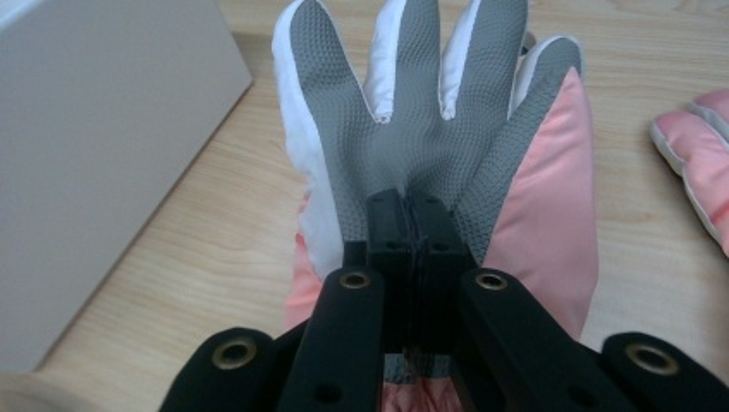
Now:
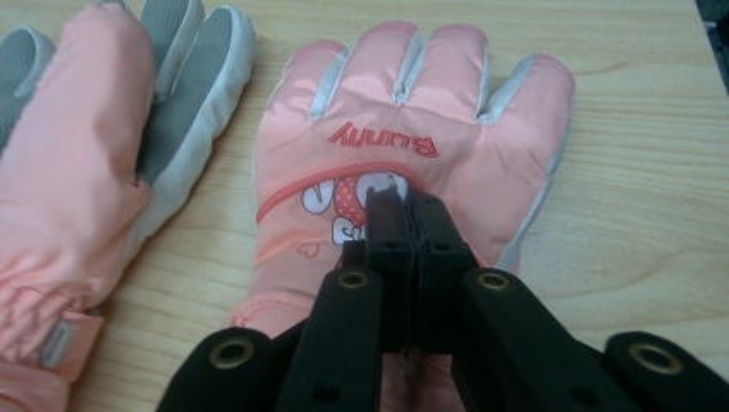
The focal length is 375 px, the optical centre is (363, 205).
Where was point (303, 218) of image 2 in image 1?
hidden
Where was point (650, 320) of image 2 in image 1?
out of view
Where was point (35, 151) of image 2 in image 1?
hidden
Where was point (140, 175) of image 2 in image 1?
hidden
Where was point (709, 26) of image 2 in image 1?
out of view
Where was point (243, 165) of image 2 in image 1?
hidden
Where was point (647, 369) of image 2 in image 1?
on the gripper
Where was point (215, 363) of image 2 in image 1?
on the gripper
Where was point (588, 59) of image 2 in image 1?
out of view
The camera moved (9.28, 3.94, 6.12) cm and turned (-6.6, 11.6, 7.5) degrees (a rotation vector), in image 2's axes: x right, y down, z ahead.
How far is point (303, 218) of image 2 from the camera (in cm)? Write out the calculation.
Match in image 1: hidden, so can't triangulate
Depth by eye ≈ 12.0 cm
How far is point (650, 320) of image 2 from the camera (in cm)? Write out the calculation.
Match in image 1: out of view, so can't triangulate
Depth by eye ≈ 13.1 cm
